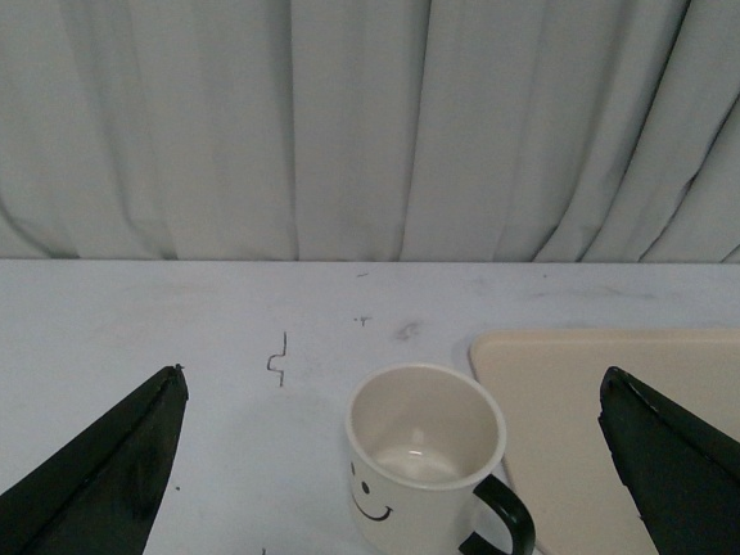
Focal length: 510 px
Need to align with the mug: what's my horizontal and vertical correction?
5.5 centimeters right and 22.5 centimeters down, then it's aligned.
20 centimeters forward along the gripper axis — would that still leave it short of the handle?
no
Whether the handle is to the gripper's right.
yes
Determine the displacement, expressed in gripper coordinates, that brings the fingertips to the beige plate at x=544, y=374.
The hand-frame displacement from the fingertips to the beige plate at x=544, y=374 is 17.9 centimeters right, 25.4 centimeters down and 26.6 centimeters forward.
